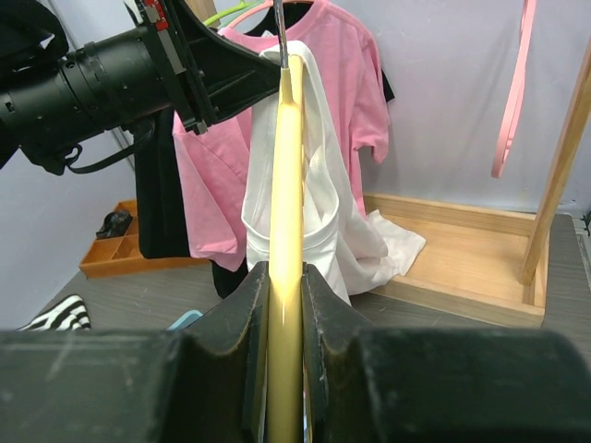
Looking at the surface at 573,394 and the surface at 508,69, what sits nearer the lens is the surface at 573,394.
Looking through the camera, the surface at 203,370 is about 4.5 cm away.
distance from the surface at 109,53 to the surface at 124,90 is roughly 2.5 cm
